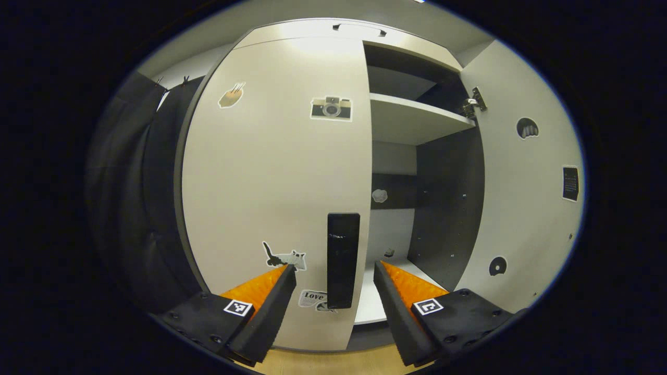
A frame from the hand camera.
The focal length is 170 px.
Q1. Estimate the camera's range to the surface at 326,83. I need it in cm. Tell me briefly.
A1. The estimated depth of the surface at 326,83 from the camera is 17.0 centimeters.

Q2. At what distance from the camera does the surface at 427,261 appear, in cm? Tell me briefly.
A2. The surface at 427,261 lies at roughly 40.4 centimeters from the camera.

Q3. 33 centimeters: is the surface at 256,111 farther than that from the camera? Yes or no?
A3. no

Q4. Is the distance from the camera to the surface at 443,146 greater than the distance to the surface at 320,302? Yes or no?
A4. yes

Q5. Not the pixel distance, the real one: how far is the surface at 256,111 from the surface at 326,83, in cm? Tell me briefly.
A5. The distance separating the surface at 256,111 and the surface at 326,83 is roughly 9.6 centimeters.

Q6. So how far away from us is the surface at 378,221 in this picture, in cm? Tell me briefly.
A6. The surface at 378,221 has a depth from the camera of 51.2 centimeters.

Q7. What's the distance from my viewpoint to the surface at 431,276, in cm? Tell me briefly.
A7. From the lens, the surface at 431,276 is about 36.3 centimeters away.

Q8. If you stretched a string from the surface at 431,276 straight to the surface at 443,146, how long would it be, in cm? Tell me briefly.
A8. The distance separating the surface at 431,276 and the surface at 443,146 is roughly 42.2 centimeters.

